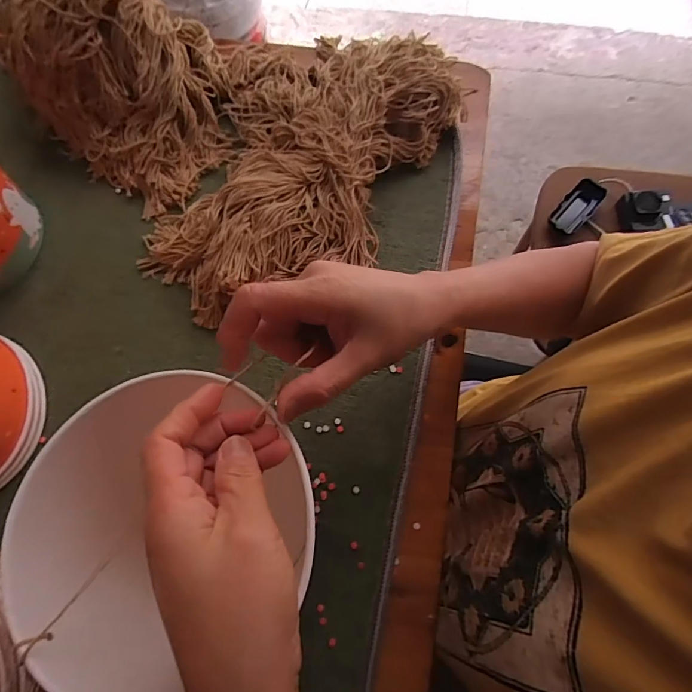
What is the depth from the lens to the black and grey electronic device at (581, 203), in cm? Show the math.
Opposite edges: (598, 182), (558, 232)
True size across the line of sight ≈ 11.1 cm
Size in pixels = √((598 − 558)² + (232 − 182)²) = 64 px
Focal length ≈ 430 px
Depth = focal length × true size ÷ size in pixels = 430 × 11.1 ÷ 64 = 74.6 cm
